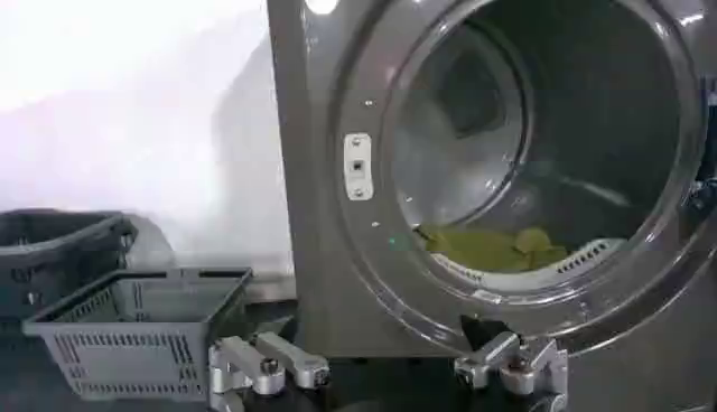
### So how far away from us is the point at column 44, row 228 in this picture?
68 centimetres

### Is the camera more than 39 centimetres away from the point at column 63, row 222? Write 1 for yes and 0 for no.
1

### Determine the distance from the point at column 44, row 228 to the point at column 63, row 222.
4 centimetres

